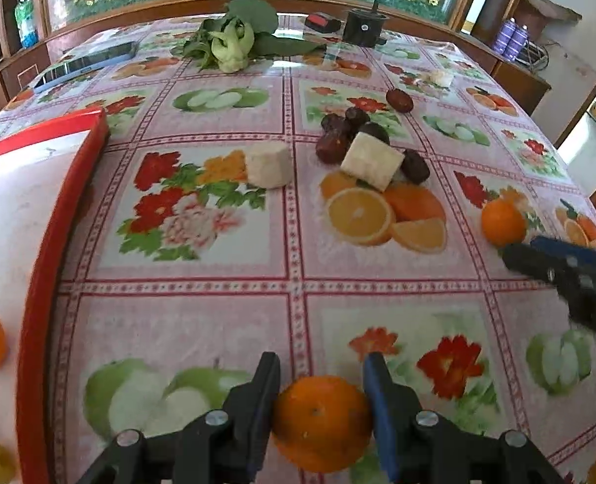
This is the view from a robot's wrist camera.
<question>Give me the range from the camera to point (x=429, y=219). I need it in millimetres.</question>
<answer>188 millimetres.</answer>
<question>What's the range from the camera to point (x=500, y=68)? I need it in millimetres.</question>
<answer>972 millimetres.</answer>
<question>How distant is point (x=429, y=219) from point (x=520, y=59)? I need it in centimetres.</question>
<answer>154.8 centimetres.</answer>
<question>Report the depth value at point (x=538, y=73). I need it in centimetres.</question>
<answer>102.0 centimetres.</answer>
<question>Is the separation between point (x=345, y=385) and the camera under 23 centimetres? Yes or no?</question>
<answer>Yes.</answer>
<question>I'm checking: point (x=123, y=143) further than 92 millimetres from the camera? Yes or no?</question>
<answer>Yes.</answer>
